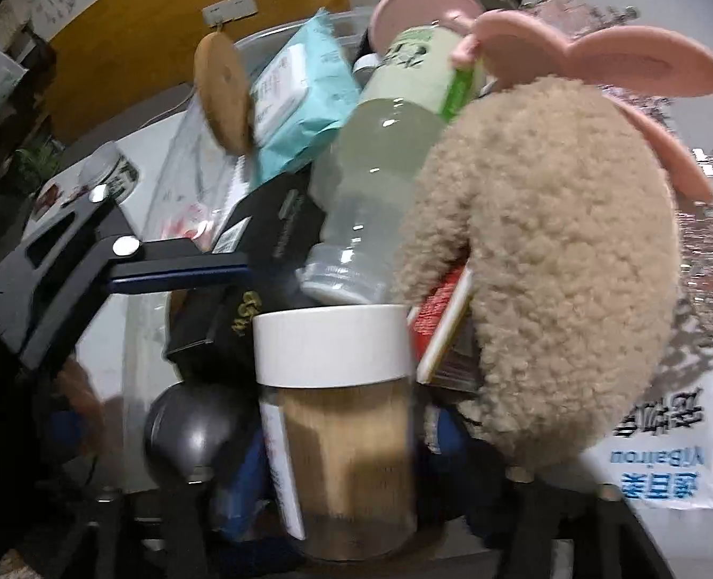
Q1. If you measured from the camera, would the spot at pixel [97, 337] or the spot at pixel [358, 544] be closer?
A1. The spot at pixel [358, 544]

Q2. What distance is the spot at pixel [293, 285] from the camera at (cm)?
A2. 11.0 centimetres

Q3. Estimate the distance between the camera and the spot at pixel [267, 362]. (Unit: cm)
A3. 8.4 centimetres

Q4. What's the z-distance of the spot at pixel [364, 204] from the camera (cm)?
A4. 12.5 centimetres

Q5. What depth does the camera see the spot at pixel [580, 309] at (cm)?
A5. 6.0 centimetres

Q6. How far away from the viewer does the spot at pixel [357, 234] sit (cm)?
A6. 11.9 centimetres

